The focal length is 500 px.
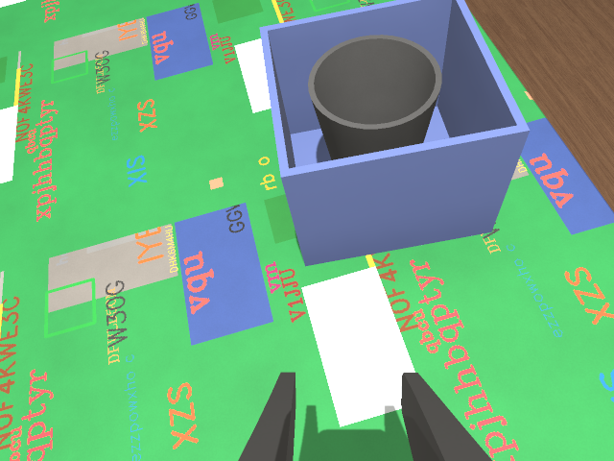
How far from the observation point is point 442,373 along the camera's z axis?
0.253 m

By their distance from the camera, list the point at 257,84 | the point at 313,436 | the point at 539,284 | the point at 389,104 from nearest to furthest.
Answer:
the point at 313,436, the point at 539,284, the point at 389,104, the point at 257,84

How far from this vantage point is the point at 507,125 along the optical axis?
0.230 metres

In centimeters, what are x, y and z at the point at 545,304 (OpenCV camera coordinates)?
(12.5, 3.9, 26.5)

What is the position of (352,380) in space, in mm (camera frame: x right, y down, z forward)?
(23, 77, 257)

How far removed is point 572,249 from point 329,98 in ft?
0.520

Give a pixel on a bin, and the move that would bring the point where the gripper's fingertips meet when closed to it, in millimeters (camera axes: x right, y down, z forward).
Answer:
[402,178], offset (32, -71, 84)

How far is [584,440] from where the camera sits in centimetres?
23.0

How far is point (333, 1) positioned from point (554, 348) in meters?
0.315

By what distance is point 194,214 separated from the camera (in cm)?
32.2

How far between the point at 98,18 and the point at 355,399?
392 mm

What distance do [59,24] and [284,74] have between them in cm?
26.9

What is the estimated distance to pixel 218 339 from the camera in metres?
0.277

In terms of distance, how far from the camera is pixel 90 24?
0.441 m

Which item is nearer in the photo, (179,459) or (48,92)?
(179,459)

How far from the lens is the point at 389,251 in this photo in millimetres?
292

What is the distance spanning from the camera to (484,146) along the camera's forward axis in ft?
0.727

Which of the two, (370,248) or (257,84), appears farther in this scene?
(257,84)

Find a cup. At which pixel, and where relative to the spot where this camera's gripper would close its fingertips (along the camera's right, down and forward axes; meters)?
[374, 94], offset (0.027, -0.126, 0.144)
